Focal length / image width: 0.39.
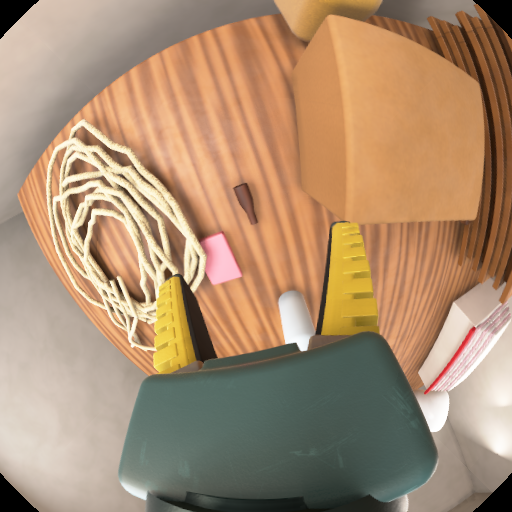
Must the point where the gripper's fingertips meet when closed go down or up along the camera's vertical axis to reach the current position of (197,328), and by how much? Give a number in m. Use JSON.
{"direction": "down", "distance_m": 0.029}

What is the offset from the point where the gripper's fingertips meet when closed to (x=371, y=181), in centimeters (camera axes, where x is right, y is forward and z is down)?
(12.4, 4.3, -8.7)

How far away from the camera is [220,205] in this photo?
413 millimetres

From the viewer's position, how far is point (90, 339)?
148.0 centimetres

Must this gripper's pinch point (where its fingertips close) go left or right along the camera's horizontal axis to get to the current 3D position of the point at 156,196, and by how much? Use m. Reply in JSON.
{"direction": "left", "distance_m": 0.193}

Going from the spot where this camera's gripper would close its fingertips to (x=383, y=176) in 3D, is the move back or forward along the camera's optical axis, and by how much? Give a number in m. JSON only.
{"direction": "forward", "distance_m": 0.040}

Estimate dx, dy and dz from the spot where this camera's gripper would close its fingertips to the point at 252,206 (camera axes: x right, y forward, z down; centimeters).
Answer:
(-0.8, 25.4, -10.6)

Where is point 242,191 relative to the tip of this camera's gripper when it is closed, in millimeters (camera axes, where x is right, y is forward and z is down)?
(-27, 232, -130)

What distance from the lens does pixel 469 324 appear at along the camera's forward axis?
0.48 m

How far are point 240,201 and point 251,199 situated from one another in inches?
0.86

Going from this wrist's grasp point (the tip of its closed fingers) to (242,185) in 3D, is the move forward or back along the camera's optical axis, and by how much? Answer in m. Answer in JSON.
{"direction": "forward", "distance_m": 0.227}

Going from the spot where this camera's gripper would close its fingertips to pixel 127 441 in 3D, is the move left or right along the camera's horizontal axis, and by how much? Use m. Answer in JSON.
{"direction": "left", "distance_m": 0.037}

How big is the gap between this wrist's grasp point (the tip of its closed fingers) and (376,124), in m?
0.19

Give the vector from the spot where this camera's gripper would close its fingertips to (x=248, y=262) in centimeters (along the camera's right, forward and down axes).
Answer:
(-1.9, 34.1, 0.9)

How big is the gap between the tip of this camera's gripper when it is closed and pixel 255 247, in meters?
0.32

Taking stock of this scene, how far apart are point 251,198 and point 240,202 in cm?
2.3

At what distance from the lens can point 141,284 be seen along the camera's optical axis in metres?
0.45

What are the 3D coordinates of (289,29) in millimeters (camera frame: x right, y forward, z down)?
(69, 222, -468)

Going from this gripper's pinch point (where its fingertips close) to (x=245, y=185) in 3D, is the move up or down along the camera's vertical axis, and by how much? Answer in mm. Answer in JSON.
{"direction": "up", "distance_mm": 142}

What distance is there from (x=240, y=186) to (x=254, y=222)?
0.265ft
